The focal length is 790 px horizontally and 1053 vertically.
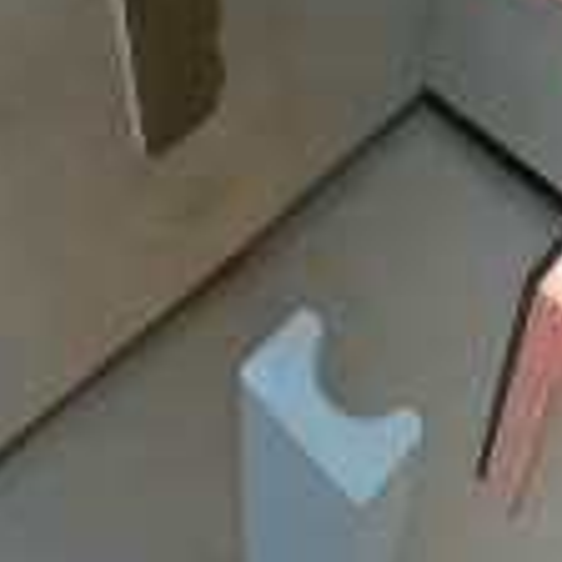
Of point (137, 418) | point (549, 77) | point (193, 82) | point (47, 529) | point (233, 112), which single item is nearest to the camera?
point (193, 82)

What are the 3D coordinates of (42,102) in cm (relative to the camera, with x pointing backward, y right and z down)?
(-29.3, -8.6, -4.8)

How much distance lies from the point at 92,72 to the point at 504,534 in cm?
19.8

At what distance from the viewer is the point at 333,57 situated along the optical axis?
1.197ft

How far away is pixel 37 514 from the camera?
27.4 centimetres

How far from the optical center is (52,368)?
0.290m

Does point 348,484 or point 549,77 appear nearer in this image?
point 348,484

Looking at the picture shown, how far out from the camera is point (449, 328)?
0.324m

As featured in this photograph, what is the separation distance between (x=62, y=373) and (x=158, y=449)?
4.1 cm

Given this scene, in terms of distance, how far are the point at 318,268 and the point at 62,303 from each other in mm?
109

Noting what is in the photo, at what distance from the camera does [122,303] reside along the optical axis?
30.5 cm

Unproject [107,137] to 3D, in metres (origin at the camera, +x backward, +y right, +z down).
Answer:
(-0.305, -0.066, -0.040)

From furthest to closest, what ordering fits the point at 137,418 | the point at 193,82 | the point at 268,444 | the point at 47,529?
1. the point at 137,418
2. the point at 47,529
3. the point at 268,444
4. the point at 193,82

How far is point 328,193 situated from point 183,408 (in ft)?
0.361

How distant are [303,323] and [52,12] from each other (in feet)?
0.525

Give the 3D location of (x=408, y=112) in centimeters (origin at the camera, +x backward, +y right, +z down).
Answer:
(-39.6, 6.3, -6.1)

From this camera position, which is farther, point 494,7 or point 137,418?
point 494,7

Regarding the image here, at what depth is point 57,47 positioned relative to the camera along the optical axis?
29.7 centimetres

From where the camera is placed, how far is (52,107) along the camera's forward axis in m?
0.294

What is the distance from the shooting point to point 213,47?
15.1 centimetres

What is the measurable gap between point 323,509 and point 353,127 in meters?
0.215

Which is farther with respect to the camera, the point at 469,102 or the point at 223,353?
the point at 469,102

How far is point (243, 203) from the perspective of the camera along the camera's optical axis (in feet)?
1.103
